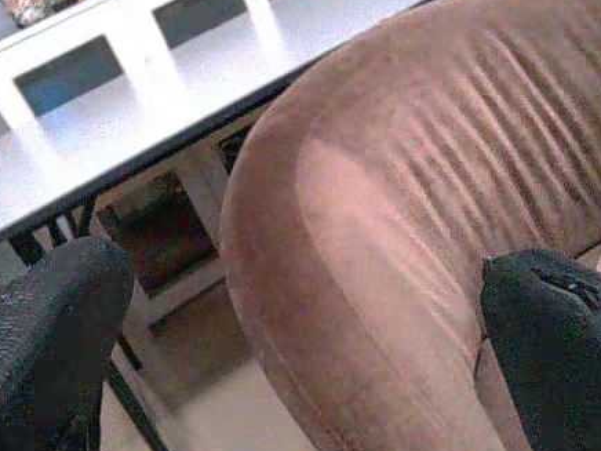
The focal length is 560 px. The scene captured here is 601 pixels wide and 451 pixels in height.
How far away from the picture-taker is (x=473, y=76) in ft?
2.290

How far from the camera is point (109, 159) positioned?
0.736m

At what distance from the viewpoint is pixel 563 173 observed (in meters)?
0.712

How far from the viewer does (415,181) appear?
2.065 feet

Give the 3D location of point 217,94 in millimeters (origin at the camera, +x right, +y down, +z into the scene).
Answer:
(-120, -189, 808)

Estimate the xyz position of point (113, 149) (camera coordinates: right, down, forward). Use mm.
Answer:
(-258, -105, 765)

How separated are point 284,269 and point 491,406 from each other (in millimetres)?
287

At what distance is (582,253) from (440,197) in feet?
0.732

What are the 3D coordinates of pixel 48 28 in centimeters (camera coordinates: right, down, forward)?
(-54.5, -42.8, 118.5)

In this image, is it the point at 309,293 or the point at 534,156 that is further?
the point at 534,156

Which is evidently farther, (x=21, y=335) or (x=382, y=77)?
(x=382, y=77)

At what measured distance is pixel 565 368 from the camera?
7.9cm

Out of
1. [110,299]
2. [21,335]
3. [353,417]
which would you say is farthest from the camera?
[353,417]

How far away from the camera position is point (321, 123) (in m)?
0.624

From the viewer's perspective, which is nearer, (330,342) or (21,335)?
(21,335)

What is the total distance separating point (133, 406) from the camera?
834 millimetres

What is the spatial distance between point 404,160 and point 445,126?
0.079 meters

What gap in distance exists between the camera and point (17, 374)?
0.062 metres

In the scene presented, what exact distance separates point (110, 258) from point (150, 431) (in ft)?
2.823

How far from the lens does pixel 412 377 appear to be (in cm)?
45.4

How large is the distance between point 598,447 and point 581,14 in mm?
779

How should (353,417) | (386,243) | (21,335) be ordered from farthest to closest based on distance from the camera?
(386,243)
(353,417)
(21,335)
